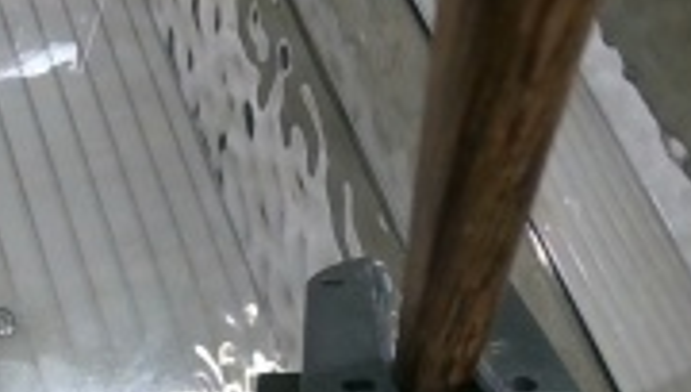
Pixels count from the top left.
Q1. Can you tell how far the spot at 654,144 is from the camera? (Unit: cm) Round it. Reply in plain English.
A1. The range from the camera to the spot at 654,144 is 35 centimetres.

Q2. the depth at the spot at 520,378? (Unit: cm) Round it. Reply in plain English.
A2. The distance between the lens and the spot at 520,378 is 8 centimetres.

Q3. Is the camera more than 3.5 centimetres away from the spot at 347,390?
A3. yes

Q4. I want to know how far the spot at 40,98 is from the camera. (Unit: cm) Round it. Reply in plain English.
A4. Measured from the camera, the spot at 40,98 is 25 centimetres away.

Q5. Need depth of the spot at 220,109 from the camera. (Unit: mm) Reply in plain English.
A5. Relative to the camera, the spot at 220,109 sits at a depth of 255 millimetres.

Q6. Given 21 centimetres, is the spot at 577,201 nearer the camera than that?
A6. no

